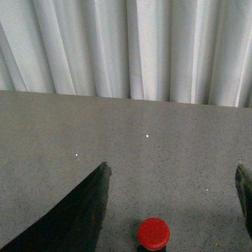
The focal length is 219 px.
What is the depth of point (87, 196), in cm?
7.5
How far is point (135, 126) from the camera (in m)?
0.59
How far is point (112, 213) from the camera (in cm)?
35.8
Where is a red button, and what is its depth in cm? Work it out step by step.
Pixel: (153, 233)
Edge pixels: (137, 234), (170, 234)
Span in pixels = 170 - 137 = 33 px
Actual span: about 3.8 cm
Distance from the camera = focal length * actual span / span in pixels = 219 * 3.8 / 33 = 25.2 cm
